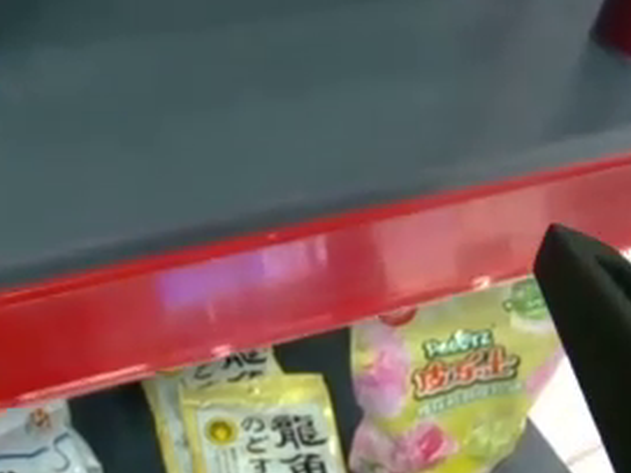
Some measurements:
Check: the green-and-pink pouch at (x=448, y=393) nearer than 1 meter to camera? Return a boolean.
true
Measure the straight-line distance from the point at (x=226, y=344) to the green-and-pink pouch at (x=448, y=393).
0.373 meters
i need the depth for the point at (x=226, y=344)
0.255 meters
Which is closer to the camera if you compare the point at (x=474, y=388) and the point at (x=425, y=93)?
the point at (x=425, y=93)
